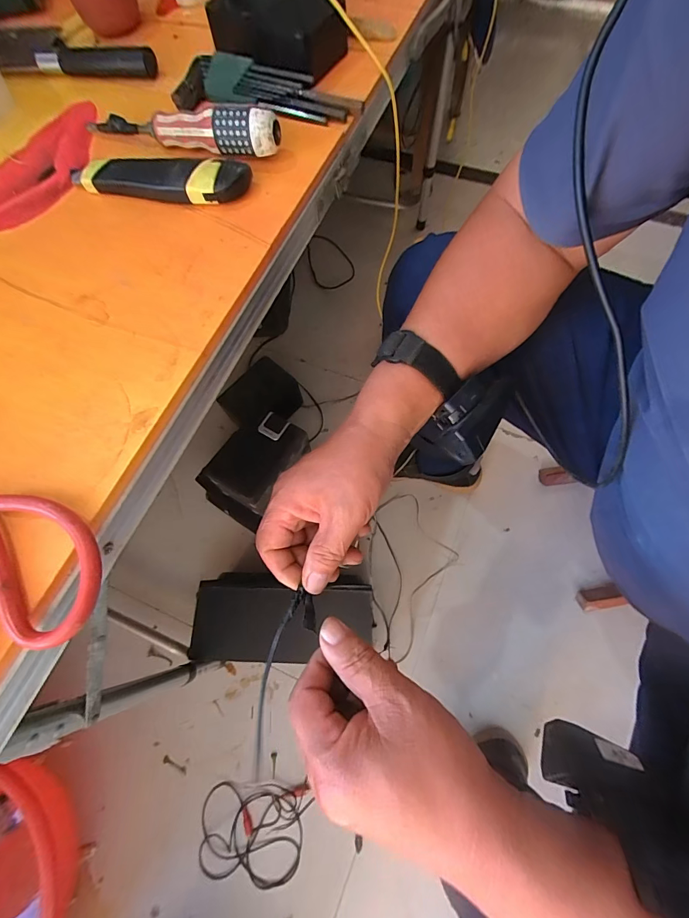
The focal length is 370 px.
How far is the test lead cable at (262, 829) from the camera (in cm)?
58.3
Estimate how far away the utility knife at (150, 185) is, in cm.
31.0
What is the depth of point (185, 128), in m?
0.30
